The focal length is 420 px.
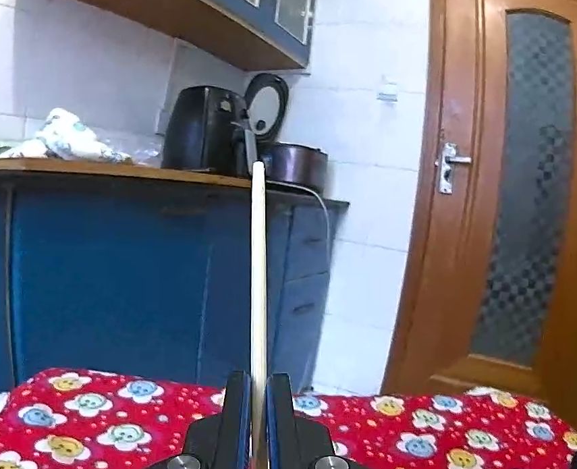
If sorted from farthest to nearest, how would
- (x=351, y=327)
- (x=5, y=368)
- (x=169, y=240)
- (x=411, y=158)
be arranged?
(x=351, y=327), (x=411, y=158), (x=169, y=240), (x=5, y=368)

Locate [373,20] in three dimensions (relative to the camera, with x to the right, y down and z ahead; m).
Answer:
(0.346, -0.858, 1.489)

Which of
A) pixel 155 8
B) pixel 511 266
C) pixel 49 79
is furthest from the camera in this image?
pixel 511 266

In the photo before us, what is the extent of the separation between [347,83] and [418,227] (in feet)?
2.023

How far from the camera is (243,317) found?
1.077 m

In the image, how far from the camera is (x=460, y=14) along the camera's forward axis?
1.318 metres

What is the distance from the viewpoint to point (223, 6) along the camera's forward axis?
1083 millimetres

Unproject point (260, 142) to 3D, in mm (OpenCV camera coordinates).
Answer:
(-97, -325, 1450)

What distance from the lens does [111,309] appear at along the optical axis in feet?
2.194

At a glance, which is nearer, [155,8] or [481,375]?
[155,8]

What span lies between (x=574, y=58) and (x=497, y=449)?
1.453 metres

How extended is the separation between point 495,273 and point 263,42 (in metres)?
1.121

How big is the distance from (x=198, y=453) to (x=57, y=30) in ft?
4.012

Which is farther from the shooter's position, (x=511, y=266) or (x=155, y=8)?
(x=511, y=266)

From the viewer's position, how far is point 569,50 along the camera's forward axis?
1.151 metres

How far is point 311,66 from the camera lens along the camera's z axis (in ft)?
5.287

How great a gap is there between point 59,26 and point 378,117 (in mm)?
1127

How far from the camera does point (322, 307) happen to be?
158.6cm

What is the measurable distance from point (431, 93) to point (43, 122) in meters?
1.261

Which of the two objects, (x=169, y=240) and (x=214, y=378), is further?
(x=214, y=378)

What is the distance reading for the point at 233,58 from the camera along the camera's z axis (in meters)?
1.527

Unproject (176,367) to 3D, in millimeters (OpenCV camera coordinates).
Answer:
(-244, 289, 856)

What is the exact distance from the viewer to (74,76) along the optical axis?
102.1cm
